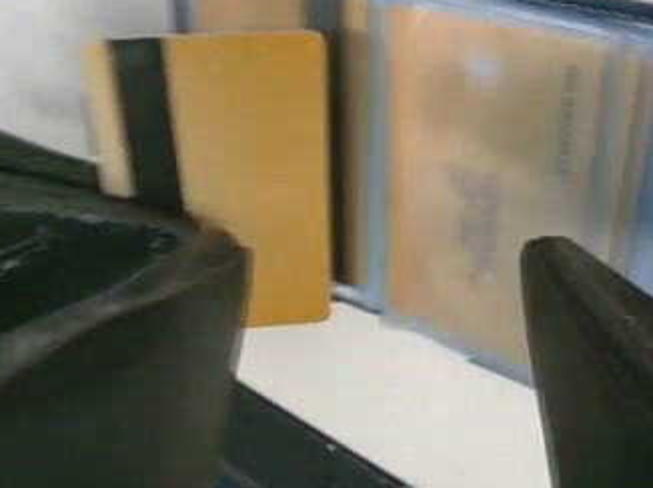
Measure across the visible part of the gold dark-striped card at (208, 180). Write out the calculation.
Physical size ≈ 5.3 cm
Opposite edges: (103, 183), (327, 178)
Apparent size = √((327 - 103)² + (183 - 178)²) = 224 px
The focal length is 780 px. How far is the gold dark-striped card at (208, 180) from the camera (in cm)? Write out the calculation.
Distance = focal length · physical size / apparent size = 780 · 5.3 / 224 = 18.5 cm
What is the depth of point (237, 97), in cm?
17.9
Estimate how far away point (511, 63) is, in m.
0.168
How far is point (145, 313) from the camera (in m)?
0.097
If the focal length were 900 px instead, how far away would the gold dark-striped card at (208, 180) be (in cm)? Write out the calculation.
Distance = focal length · physical size / apparent size = 900 · 5.3 / 224 = 21.3 cm
